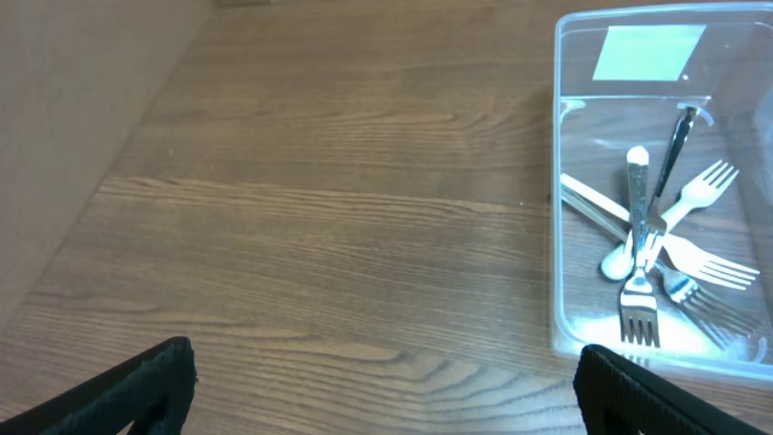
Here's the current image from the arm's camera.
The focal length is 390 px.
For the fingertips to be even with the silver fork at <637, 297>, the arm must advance 7.8 in.
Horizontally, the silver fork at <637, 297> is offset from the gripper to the right.
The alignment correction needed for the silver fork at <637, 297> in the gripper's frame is 8.4 in right and 5.3 in down.
